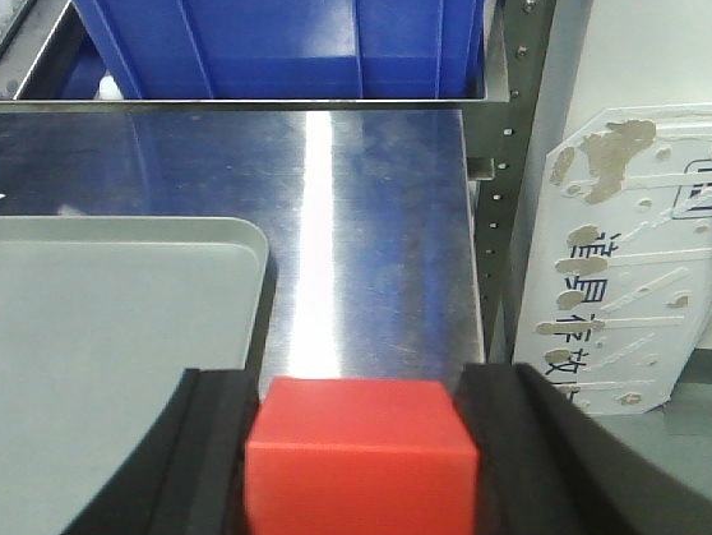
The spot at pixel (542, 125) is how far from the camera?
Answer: roughly 0.862 metres
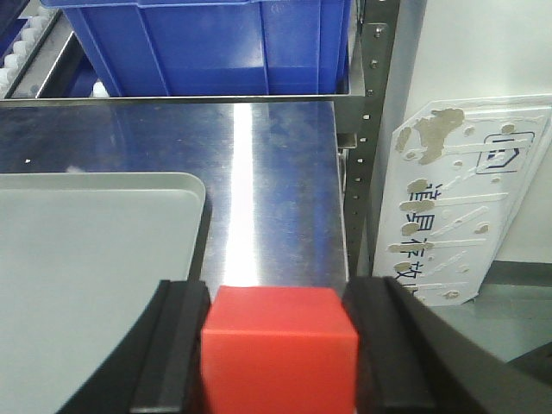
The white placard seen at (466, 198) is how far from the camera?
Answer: roughly 0.934 metres
